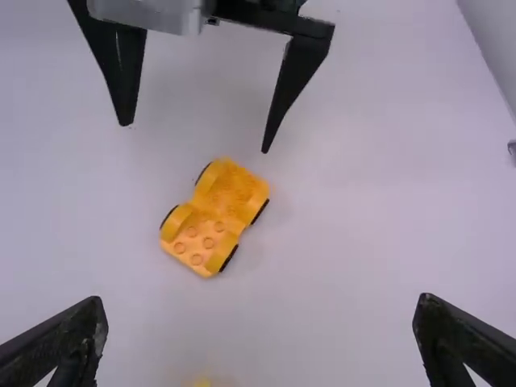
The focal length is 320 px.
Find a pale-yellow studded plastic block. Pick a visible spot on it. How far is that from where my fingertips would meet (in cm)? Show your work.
Where the fingertips would meet: pixel (261, 313), depth ≈ 9.5 cm
Pale-yellow studded plastic block: pixel (203, 229), depth ≈ 25.4 cm
Forward = object depth - fingertip depth = 25.4 - 9.5 = 15.9 cm
Right of the fingertips ≈ -4.5 cm
Down from the fingertips ≈ -0.9 cm
Total distance = √(forward² + right² + down²) = √(15.9² + (-4.5)² + (-0.9)²) = 16.5 cm
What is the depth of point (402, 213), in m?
0.314
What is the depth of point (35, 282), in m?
0.239
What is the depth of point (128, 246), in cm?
25.9
